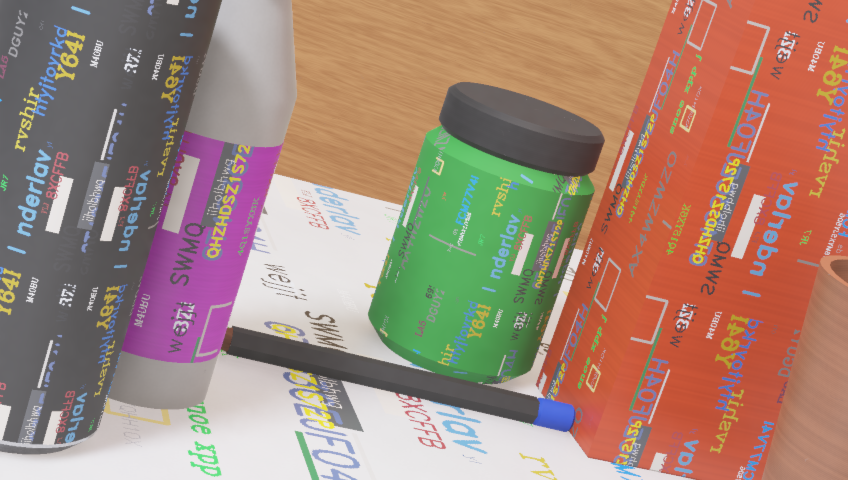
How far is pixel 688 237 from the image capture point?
1.828 feet

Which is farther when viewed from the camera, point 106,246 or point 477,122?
point 477,122

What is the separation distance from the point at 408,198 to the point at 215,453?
0.156m

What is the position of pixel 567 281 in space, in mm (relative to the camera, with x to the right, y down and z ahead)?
(65, 19, 787)

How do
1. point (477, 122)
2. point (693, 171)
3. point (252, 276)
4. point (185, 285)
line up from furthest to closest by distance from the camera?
point (252, 276)
point (477, 122)
point (693, 171)
point (185, 285)

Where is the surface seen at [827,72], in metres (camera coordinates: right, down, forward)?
(0.127, -0.053, 0.550)

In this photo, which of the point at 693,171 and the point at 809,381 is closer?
the point at 809,381

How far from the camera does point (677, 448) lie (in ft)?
1.909

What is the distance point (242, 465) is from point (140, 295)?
0.183ft

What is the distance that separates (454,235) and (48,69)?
8.19 inches

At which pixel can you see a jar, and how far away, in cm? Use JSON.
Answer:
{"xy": [485, 234], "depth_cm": 59.0}

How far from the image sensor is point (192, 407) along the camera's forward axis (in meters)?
0.511

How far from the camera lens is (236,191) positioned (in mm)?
488

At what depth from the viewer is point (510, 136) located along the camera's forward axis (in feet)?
1.916

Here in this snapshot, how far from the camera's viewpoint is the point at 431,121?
10.718 feet

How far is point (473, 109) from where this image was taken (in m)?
0.589

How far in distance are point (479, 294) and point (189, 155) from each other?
5.85 inches

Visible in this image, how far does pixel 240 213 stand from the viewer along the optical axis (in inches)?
19.37
